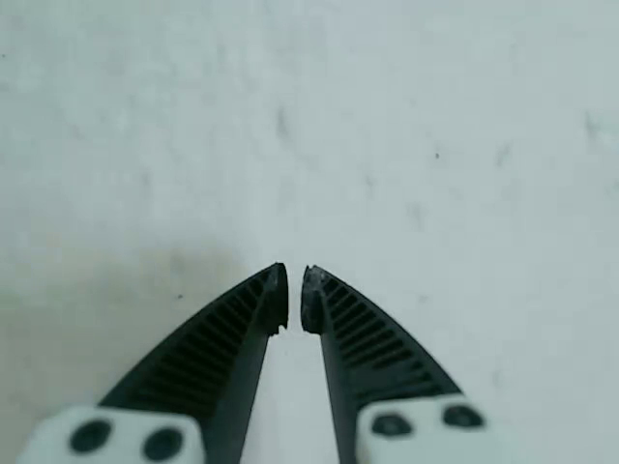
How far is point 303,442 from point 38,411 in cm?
8.2

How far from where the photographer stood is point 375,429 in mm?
74

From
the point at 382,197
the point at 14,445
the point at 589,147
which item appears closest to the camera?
the point at 14,445

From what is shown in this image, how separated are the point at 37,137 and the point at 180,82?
0.156ft

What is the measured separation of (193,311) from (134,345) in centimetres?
2.0

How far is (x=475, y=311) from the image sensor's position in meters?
0.182

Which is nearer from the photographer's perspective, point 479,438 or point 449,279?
point 479,438

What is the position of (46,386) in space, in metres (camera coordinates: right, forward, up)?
(-0.074, 0.126, -0.046)

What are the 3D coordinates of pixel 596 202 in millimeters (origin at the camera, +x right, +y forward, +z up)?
(142, 214, 11)

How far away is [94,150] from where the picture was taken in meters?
0.139

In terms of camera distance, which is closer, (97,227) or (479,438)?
(479,438)

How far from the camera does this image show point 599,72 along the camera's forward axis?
0.227 metres

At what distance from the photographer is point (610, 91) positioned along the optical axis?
228mm

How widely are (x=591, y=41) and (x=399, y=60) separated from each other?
121 mm

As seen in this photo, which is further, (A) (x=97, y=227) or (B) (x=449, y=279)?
(B) (x=449, y=279)

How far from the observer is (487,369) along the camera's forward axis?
18.1 centimetres

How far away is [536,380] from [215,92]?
0.579ft

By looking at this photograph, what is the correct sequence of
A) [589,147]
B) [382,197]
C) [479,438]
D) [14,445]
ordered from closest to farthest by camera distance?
[479,438] < [14,445] < [382,197] < [589,147]

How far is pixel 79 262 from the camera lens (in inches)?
5.25

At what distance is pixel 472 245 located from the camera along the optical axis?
186mm

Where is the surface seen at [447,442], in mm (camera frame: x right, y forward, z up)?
(23, 71, -35)

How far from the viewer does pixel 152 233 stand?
0.465 feet

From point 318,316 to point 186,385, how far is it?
1.64 inches
